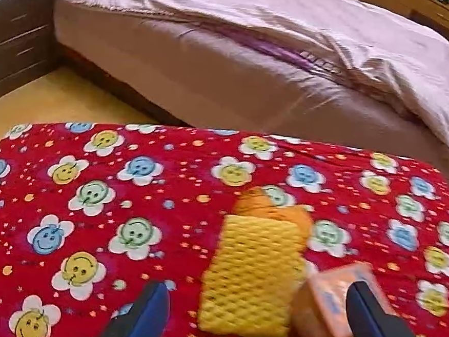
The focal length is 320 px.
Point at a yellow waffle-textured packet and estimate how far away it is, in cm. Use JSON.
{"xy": [254, 272], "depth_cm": 20.1}
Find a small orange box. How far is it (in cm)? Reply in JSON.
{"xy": [317, 307], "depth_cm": 17.6}
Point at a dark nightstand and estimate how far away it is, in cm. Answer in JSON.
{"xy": [9, 61], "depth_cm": 106.9}
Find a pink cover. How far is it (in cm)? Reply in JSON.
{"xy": [394, 59], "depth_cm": 72.1}
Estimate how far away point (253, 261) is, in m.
0.203
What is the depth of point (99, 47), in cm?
109.5
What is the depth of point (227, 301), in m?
0.192
